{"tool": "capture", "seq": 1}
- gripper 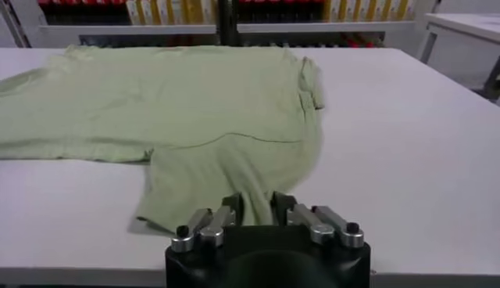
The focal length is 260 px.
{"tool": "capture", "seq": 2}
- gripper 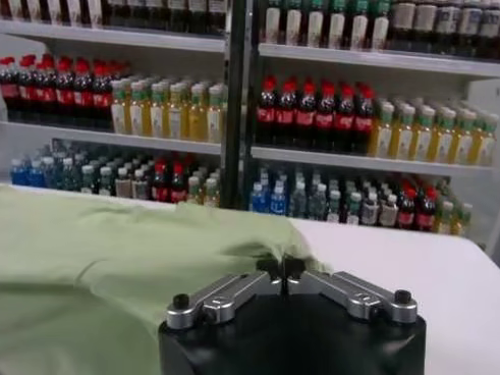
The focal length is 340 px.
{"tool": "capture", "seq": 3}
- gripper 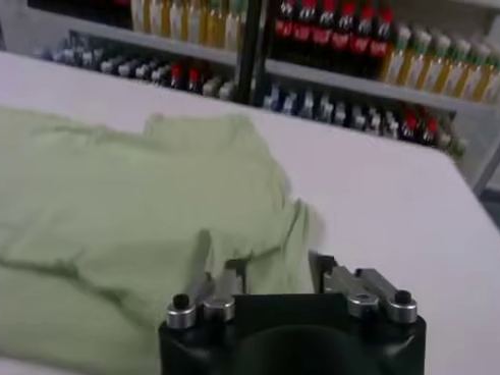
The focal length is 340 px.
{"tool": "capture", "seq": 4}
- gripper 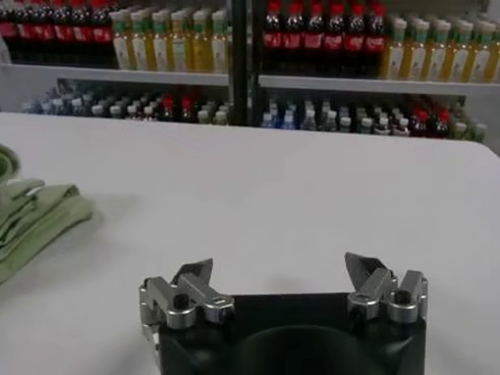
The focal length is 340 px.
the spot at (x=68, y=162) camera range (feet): 1.6
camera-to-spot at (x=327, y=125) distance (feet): 4.2
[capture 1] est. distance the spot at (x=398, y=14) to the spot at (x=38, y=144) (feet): 4.9
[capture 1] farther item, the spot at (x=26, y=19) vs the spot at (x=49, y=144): spot at (x=26, y=19)
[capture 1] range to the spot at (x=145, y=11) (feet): 4.0
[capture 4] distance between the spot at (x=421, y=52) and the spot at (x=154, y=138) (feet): 3.3
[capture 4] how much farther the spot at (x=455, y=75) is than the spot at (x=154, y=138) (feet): 1.9
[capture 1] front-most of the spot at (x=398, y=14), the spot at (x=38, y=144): spot at (x=38, y=144)
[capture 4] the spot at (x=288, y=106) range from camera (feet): 4.6
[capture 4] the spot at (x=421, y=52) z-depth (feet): 3.7
